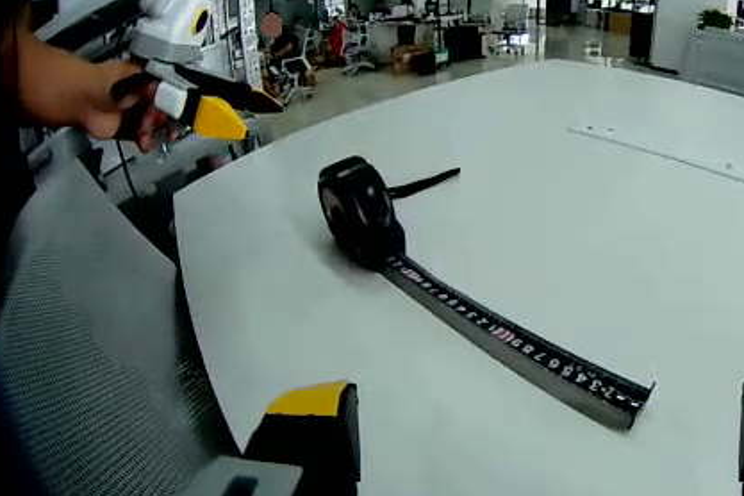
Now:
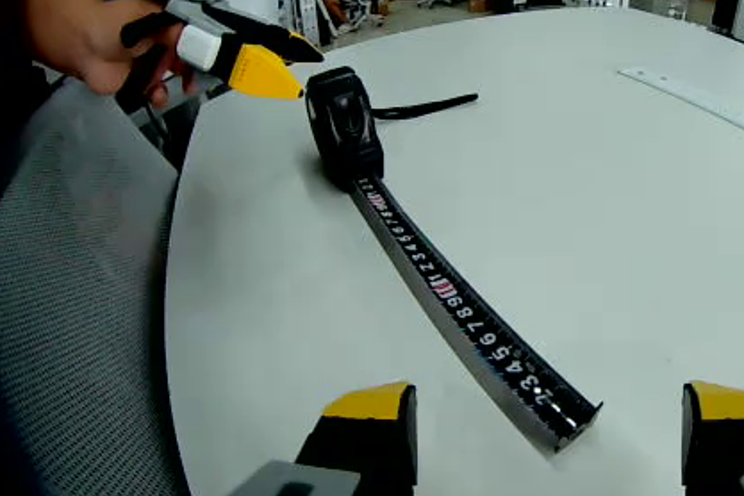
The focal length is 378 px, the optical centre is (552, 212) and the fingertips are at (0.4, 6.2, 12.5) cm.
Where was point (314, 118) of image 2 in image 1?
[337, 206]
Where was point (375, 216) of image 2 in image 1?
[416, 288]
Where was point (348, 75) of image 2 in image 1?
[363, 165]
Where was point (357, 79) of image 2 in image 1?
[372, 168]
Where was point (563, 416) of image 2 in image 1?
[628, 402]
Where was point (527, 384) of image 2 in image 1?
[594, 387]
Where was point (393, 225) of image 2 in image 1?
[436, 293]
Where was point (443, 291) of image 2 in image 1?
[504, 337]
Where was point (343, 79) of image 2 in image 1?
[360, 169]
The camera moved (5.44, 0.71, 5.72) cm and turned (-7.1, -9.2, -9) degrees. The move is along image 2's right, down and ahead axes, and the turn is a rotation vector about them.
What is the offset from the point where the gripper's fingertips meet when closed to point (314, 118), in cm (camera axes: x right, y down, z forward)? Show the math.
Same point in image 1: (337, 206)
Lens distortion: too large to triangulate
Depth by eye ≈ 24.5 cm
Right of the camera ≈ -18.4 cm
Down from the camera ≈ -7.3 cm
From the fingertips = (right, down, depth) - fingertips = (-18.4, -7.3, 24.5) - (0.4, 6.2, 12.5) = (-18.8, -13.5, 12.0) cm
Is that point where the fingertips would close? no
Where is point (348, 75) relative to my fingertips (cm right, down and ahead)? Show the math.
Same point in image 1: (363, 165)
Lens distortion: too large to triangulate
Depth by eye ≈ 24.3 cm
Right of the camera ≈ -15.4 cm
Down from the camera ≈ -10.4 cm
From the fingertips = (right, down, depth) - fingertips = (-15.4, -10.4, 24.3) - (0.4, 6.2, 12.5) = (-15.8, -16.6, 11.8) cm
Is that point where the fingertips would close? no
